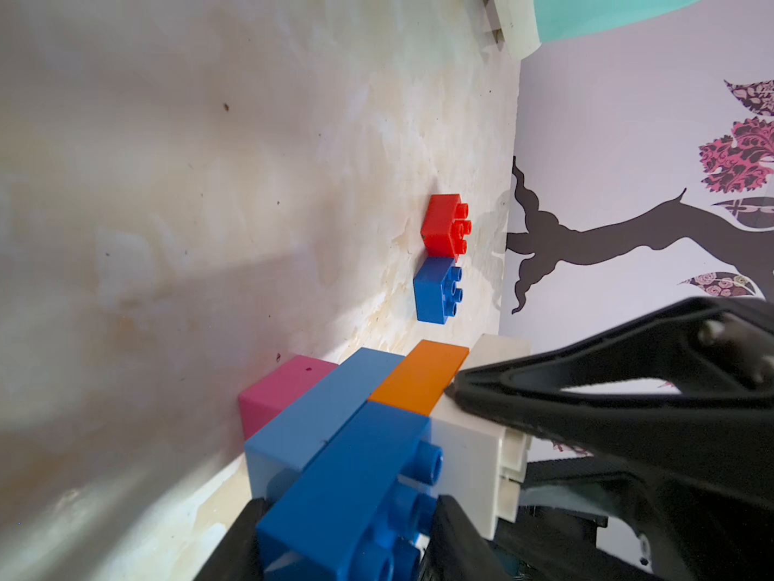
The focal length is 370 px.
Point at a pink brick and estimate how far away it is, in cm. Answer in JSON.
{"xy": [280, 384], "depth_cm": 12.0}
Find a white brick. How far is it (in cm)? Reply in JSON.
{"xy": [470, 452], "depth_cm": 9.9}
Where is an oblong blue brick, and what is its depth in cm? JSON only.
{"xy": [345, 481], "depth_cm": 8.1}
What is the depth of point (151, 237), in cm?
8.4
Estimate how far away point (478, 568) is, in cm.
6.9
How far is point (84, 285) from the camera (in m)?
0.074
